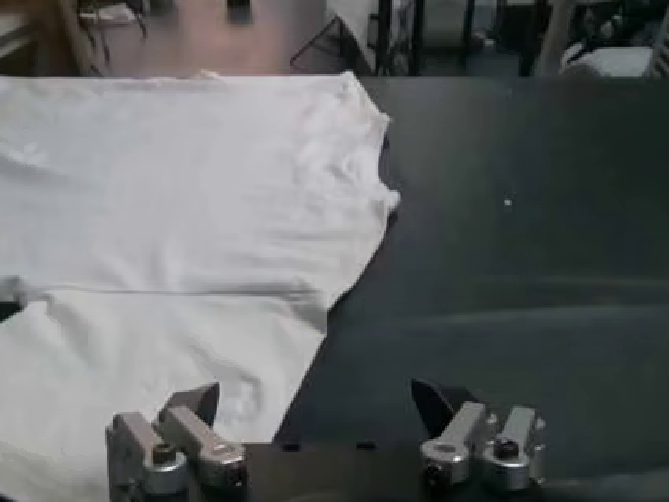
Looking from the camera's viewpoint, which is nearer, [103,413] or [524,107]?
[103,413]

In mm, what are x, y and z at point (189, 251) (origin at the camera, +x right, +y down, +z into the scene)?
(-109, 0, 383)

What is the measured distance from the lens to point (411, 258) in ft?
1.239

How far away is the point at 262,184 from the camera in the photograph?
46.3 cm

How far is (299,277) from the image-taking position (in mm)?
355

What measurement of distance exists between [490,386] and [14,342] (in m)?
0.279

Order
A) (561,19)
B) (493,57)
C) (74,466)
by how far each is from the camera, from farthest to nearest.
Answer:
(493,57) > (561,19) > (74,466)

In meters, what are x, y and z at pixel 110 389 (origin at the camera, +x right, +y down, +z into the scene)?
(-0.125, 0.077, 0.277)

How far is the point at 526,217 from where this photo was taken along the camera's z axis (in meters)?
0.421

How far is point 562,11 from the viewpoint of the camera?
1.557 m

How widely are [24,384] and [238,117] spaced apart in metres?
0.388

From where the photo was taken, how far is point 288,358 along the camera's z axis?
30.0 cm

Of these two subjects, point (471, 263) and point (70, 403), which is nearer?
point (70, 403)

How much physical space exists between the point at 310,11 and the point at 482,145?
4.612 m

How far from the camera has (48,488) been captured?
229mm

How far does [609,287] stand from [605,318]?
3.4cm

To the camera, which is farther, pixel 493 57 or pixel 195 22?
pixel 195 22

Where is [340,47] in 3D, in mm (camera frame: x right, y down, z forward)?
(35, -1372, 3570)

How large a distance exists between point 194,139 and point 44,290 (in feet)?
0.844

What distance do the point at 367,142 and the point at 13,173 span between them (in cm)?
34.7

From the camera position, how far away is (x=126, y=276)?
35.5cm

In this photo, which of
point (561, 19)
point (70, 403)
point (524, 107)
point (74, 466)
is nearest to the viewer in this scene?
point (74, 466)

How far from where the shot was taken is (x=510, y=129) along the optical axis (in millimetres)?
551
